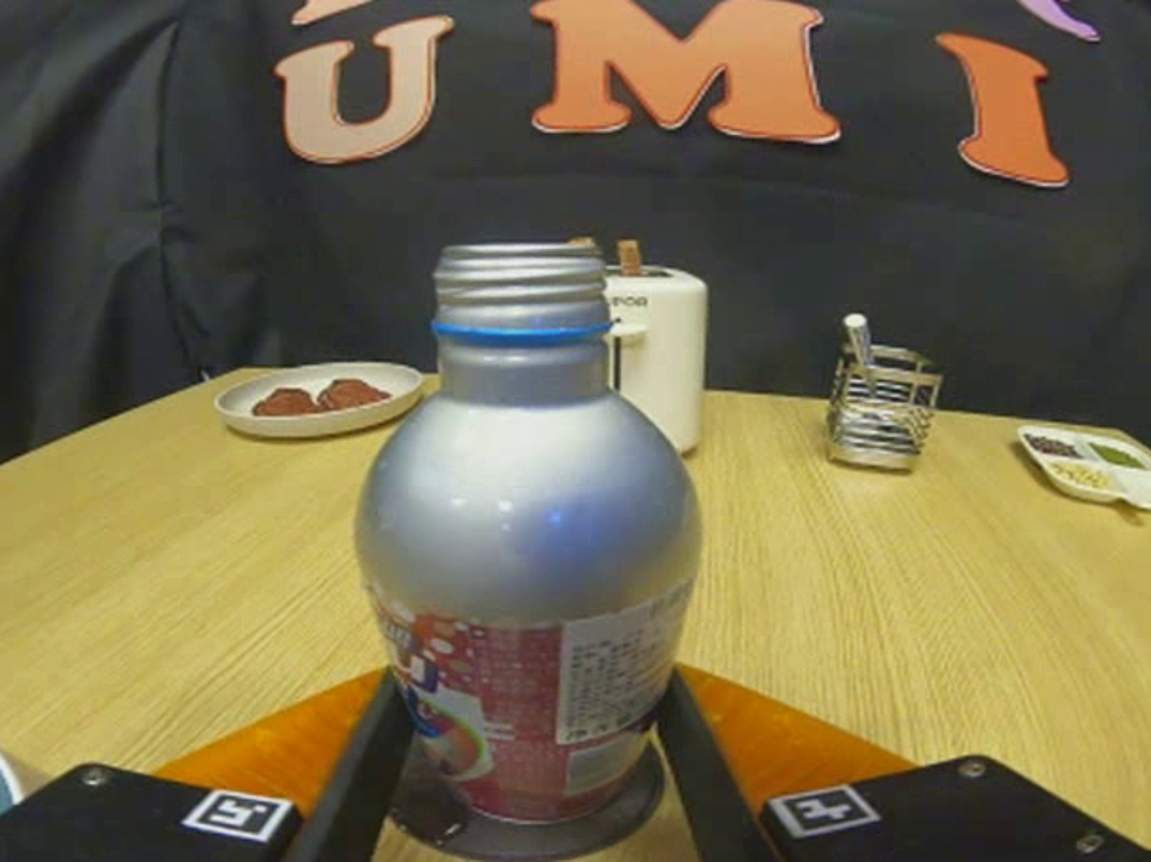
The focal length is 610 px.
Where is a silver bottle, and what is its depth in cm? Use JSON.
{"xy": [528, 513], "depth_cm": 9.7}
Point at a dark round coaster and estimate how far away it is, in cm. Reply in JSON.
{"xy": [435, 817], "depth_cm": 15.4}
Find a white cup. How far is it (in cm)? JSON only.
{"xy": [656, 300], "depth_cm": 40.8}
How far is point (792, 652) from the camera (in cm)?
22.8
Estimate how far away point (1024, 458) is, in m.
0.401
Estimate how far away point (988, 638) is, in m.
0.209
